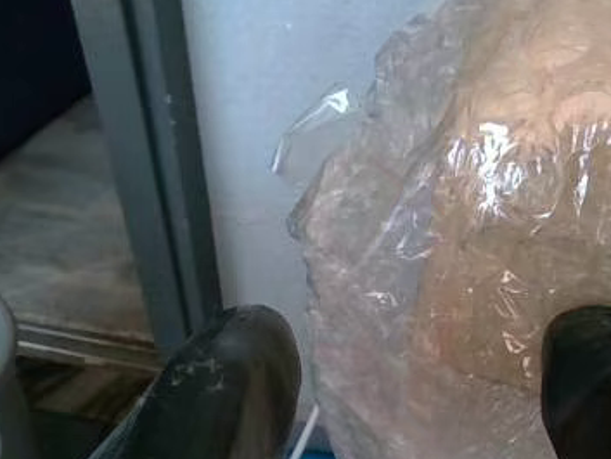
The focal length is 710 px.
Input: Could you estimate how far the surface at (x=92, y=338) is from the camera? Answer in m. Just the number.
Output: 1.177
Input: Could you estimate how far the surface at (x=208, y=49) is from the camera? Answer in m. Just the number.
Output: 0.731
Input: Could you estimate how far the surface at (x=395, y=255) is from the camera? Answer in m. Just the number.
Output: 0.109
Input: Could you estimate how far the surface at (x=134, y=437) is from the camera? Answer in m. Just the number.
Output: 0.067
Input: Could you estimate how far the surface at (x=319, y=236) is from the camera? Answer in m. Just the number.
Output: 0.121
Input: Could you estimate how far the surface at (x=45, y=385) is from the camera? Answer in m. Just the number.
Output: 1.097
